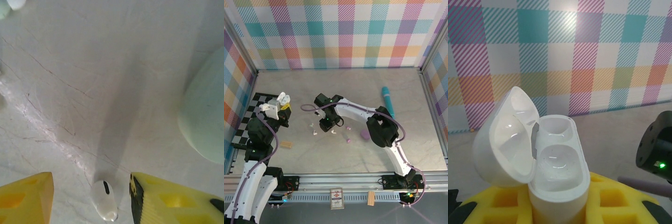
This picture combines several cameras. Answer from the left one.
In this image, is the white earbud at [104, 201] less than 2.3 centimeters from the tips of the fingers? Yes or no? No
